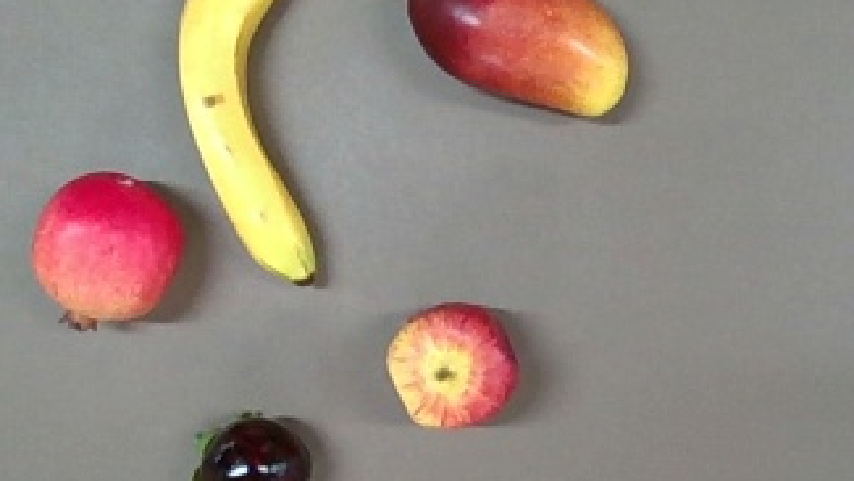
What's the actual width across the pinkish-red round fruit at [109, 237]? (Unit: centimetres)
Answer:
7.7
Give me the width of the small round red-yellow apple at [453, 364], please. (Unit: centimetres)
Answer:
6.2
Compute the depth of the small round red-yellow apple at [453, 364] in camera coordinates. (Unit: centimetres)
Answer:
52.3
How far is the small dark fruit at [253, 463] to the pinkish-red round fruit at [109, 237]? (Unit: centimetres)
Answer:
14.0
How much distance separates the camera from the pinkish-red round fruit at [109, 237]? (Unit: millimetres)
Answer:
526
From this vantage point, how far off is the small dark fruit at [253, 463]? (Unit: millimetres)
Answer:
553
